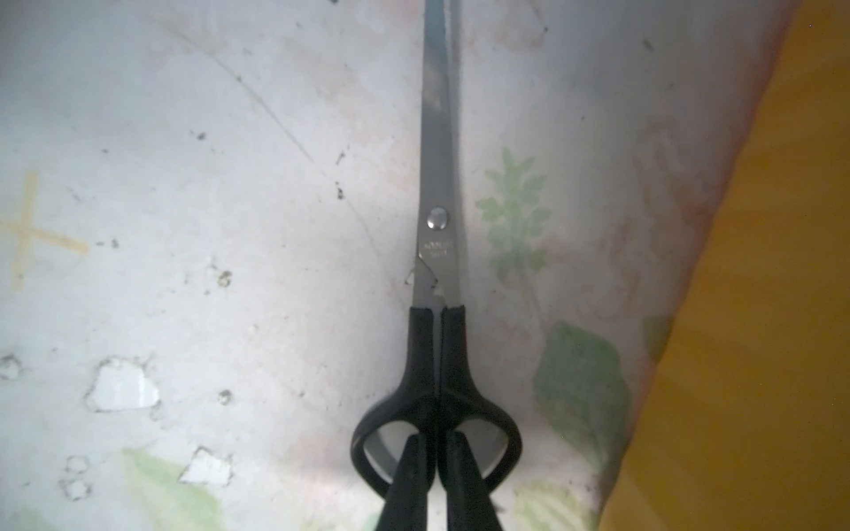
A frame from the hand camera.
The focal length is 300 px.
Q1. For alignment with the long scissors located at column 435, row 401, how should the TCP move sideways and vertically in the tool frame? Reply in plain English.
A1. That's 0.2 centimeters right and 1.5 centimeters up.

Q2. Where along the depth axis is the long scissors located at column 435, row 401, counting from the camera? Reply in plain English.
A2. About 9.1 centimeters from the camera.

